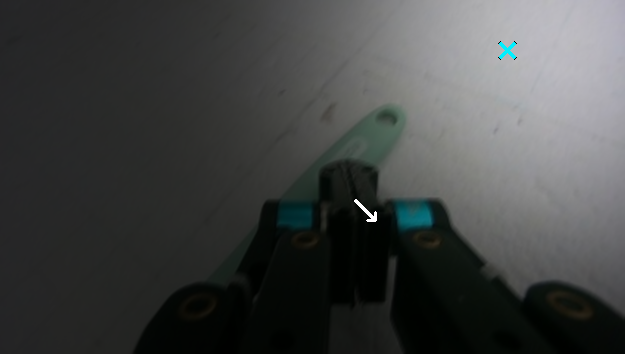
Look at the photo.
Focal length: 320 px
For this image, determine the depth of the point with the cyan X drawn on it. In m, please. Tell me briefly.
It's 0.142 metres away.
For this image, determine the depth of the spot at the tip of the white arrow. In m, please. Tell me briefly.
Approximately 0.072 metres.
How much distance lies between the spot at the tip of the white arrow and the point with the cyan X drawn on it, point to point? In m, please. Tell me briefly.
About 0.121 metres.
